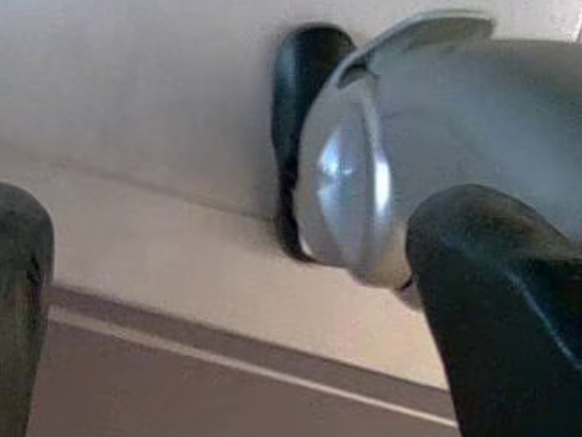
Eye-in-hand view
Measured in 3D, the distance from the spot at [291, 363] to the spot at [103, 168] is 24.5 cm.
Along the camera's viewing axis, the spot at [108, 124] is 61.5 cm out.
Relative to the camera, the spot at [223, 165] sits at a depth of 62.9 cm.
Straight-line distance, the spot at [372, 411] to the spot at [108, 124]: 34.8 cm.
The scene depth at the spot at [103, 168] is 62.5 cm.
The distance from the camera to the spot at [243, 388] is 66.3 cm.
From the lens, the spot at [372, 411] is about 67.2 cm away.
